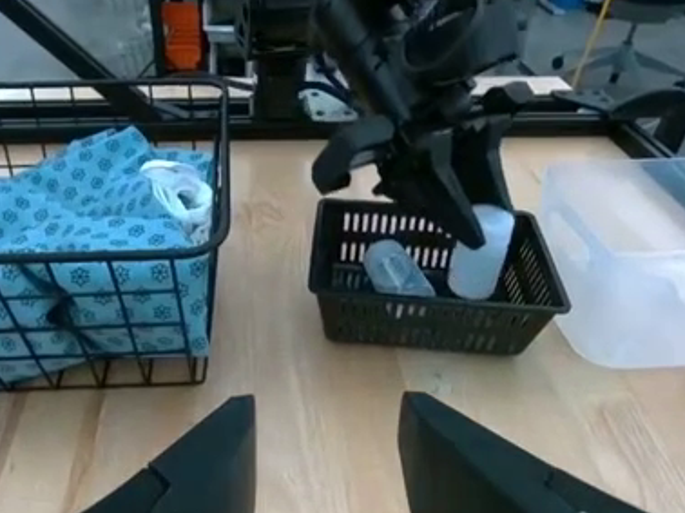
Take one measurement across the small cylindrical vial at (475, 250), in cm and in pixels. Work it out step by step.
True size ≈ 3.1 cm
Edge pixels: (457, 244), (503, 259)
Size in the image = √((503 - 457)² + (259 - 244)²) = 48 px
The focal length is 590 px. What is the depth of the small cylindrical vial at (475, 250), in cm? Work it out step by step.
Distance = focal length · true size / size in the image = 590 · 3.1 / 48 = 38.1 cm
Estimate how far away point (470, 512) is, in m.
0.08
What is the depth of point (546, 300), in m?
0.36
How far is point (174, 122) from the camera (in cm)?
59.3
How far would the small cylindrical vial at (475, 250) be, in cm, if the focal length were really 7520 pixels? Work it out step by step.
Distance = focal length · true size / size in the image = 7520 · 3.1 / 48 = 485.7 cm
